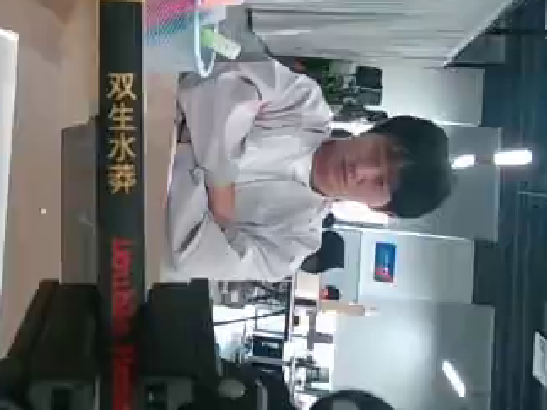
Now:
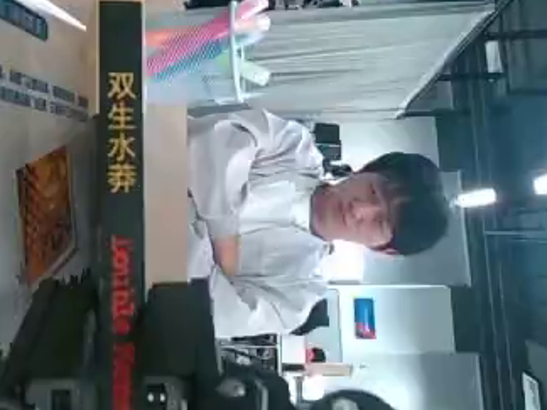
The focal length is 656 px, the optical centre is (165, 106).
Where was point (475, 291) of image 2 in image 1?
[500, 247]
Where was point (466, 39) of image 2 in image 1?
out of view
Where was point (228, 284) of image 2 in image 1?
[219, 231]
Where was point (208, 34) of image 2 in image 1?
[174, 8]
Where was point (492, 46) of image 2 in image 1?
out of view
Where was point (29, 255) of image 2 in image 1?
out of view
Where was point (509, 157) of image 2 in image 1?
out of view
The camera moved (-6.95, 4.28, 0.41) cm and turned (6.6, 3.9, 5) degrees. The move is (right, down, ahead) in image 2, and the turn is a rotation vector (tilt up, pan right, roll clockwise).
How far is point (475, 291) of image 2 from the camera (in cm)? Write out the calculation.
Same point in image 1: (500, 247)
Lens distortion: small
With the camera's turn undone = (500, 247) rotated by (-6.6, -3.9, -5) degrees = (468, 294)
Parallax in x = 468 - 475 = -7 px, too small to triangulate
Depth by eye ≈ 613.0 cm
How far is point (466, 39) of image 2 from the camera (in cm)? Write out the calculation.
Same point in image 1: out of view, so can't triangulate
Depth by eye ≈ 529.9 cm
